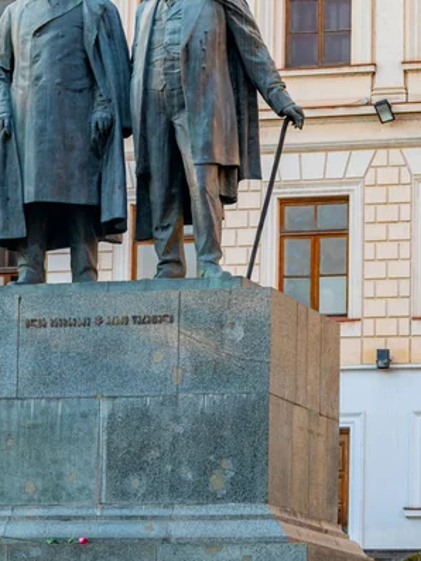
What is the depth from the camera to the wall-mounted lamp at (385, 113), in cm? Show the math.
Edges: (380, 99), (388, 123)
Real span parallel to the image plane ≈ 30.1 cm
Span in the image = √((388 - 380)² + (123 - 99)²) = 25 px
Focal length ≈ 2490 px
Distance = focal length × real span / span in the image = 2490 × 30.1 / 25 = 2998.0 cm
